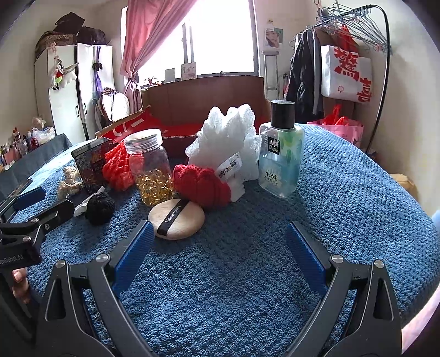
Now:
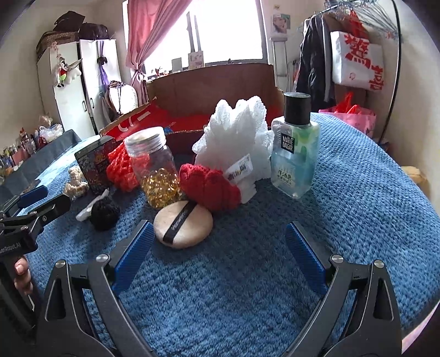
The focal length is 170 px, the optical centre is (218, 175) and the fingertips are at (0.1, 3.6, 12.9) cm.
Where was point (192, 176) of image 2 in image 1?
[185, 175]
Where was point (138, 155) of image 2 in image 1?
[136, 152]
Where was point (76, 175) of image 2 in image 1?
[71, 174]
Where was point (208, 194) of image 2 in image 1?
[200, 192]
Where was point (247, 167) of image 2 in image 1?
[237, 163]
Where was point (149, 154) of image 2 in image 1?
[146, 153]
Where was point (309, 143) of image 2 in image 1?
[294, 146]
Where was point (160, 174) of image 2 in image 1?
[154, 174]
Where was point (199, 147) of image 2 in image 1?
[192, 150]
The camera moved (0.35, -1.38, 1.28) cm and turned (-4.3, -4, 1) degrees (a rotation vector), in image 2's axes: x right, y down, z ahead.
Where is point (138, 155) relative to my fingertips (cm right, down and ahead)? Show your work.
Match in image 1: (136, 152)
Lens distortion: small
With the camera's turn undone = (136, 152) rotated by (4.3, 4, -1) degrees = (149, 141)
Parallax in y = 141 - 155 = -14 px
Pixels from centre = 141 - 175 = -34 px
Depth = (focal length · move down - pixels from centre · move ahead) / parallax = (170 · (-1.38) - (-34) · 1.28) / (-14) = (-234.6 - (-43.52)) / (-14) = -191.08 / (-14) = 13.6 cm
Right of the camera ≈ -7.0 cm
Down from the camera ≈ -1.8 cm
Offset = (right, down, depth) - fingertips = (-7.0, -1.8, 13.6) - (0.1, 3.6, 12.9) = (-7.1, -5.4, 0.7) cm
Between the fingers? no
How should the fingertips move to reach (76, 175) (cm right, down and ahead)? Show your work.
Match in image 1: (71, 174)
Lens distortion: too large to triangulate
Depth ≈ 21.2 cm
Right of the camera ≈ -23.9 cm
Down from the camera ≈ 0.0 cm
Offset = (right, down, depth) - fingertips = (-23.9, 0.0, 21.2) - (0.1, 3.6, 12.9) = (-24.0, -3.6, 8.3) cm
Between the fingers? no
